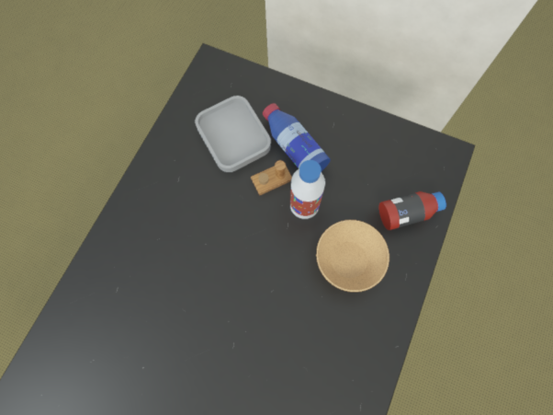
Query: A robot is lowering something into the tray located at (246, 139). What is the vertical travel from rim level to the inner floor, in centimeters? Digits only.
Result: 1.3
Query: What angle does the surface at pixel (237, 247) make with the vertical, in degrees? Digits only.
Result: 90
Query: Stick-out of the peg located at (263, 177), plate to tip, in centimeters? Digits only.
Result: 1.1
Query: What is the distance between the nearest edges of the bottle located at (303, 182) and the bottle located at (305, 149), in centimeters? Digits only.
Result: 1.6
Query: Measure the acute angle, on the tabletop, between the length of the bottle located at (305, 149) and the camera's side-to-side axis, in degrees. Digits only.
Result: 54
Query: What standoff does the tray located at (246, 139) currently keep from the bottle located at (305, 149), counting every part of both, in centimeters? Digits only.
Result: 0.5
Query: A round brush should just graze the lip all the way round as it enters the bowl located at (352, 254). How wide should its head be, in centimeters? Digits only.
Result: 10.8
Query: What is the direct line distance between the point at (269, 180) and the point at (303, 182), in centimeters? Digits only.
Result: 14.6
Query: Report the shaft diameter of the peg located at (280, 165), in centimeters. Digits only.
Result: 1.7
